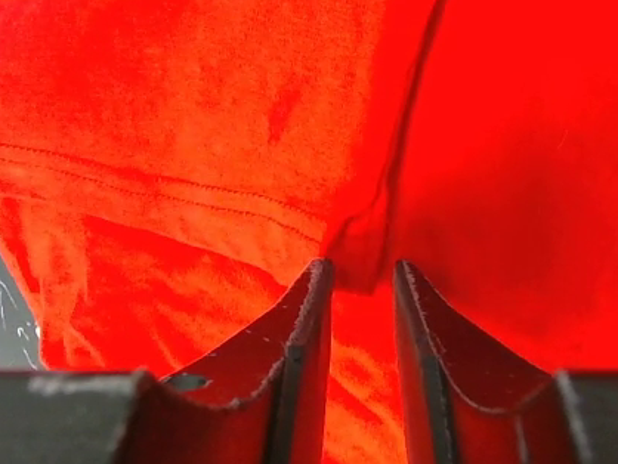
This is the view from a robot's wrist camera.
- Quick one: depth of point x=504, y=163? [m] Roughly is fine. Just the number.
= 0.12
- what is distance of point x=121, y=234 to the camera
[m] Roughly is fine. Just the number.
= 0.22
- When you look at this picture and think about how far things are from the camera, which would you say is nearer, point x=27, y=130 or point x=410, y=58?
= point x=410, y=58
- Work out how far point x=454, y=410 is from the camera's viewpoint. [m] Roughly is fine. Just the number.
= 0.07
- Point x=240, y=203 vs point x=587, y=269, which is nearer the lens?
= point x=587, y=269
- What's the spatial distance between point x=121, y=234 and point x=504, y=163? [m] Roughly is fine. Just the number.
= 0.14
- Please give distance of point x=27, y=130 from point x=454, y=410. [m] Roughly is fine. Just the number.
= 0.18
